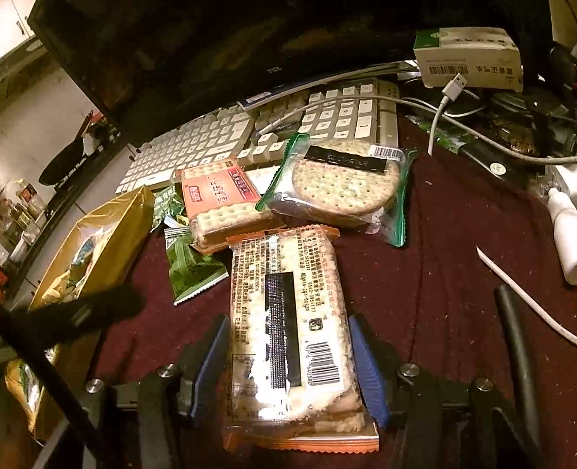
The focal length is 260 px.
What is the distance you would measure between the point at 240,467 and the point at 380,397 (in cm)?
8.1

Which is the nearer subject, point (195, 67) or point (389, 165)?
point (389, 165)

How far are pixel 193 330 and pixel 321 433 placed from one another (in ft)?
0.350

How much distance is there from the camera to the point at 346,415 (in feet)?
0.267

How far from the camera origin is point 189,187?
8.04 inches

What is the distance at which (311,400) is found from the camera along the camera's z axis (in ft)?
0.280

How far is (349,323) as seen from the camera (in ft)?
0.349

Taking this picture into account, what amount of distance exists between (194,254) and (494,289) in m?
0.184

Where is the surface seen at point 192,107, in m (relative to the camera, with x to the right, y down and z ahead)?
(-0.146, -0.195, 0.352)

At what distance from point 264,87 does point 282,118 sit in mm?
85

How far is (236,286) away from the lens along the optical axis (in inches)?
5.19

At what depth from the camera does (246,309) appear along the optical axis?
0.397 feet

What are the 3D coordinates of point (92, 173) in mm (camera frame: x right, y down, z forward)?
(-835, -274, 883)

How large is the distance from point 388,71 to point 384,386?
0.297 metres

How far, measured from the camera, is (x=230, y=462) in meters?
0.089

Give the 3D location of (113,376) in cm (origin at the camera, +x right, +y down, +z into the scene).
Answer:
(-14.1, 11.0, 15.4)

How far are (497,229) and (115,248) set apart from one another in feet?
1.032

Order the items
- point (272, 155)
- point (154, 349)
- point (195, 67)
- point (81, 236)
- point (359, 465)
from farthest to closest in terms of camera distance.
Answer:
point (81, 236) > point (195, 67) > point (272, 155) > point (154, 349) > point (359, 465)

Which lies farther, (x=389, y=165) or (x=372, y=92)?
(x=372, y=92)

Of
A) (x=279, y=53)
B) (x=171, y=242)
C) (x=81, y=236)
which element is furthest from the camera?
(x=81, y=236)

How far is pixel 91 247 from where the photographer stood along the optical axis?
1.040 feet

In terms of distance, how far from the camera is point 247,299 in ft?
0.409

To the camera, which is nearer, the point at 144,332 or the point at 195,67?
the point at 144,332
